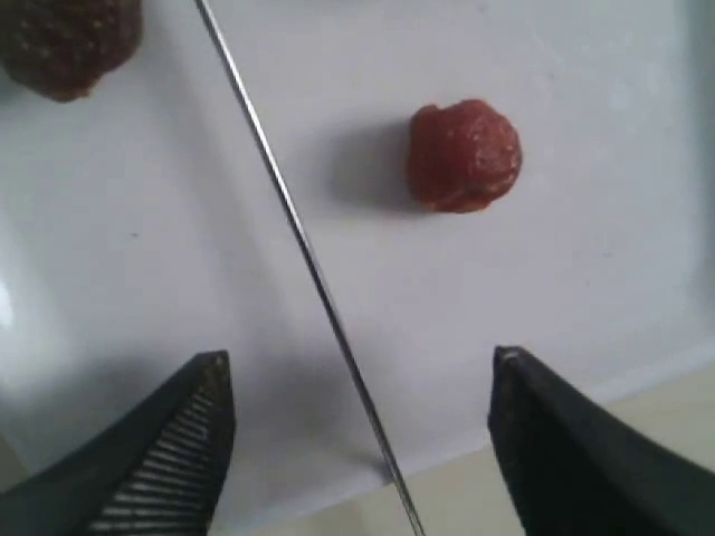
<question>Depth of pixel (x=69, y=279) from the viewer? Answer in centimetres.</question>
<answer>Pixel (x=69, y=279) sits about 12 centimetres away.</answer>
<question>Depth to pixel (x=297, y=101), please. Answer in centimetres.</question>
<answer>I'd estimate 12 centimetres.</answer>
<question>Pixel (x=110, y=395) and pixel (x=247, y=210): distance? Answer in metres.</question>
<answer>I'd say 0.06 metres.</answer>
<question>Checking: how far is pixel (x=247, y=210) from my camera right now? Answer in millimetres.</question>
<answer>Around 121 millimetres.</answer>
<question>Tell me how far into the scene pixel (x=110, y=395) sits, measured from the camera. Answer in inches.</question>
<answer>Somewhere near 5 inches.</answer>
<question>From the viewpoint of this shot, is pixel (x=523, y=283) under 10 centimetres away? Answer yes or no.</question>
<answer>No</answer>
